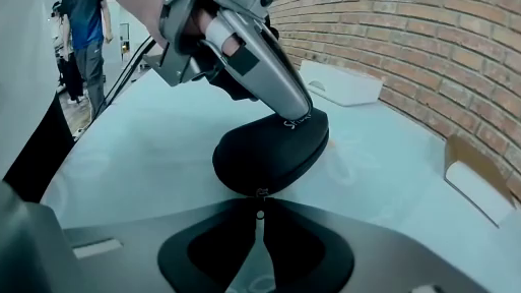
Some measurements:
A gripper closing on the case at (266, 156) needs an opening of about 7 centimeters.
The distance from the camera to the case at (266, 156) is 13 centimeters.
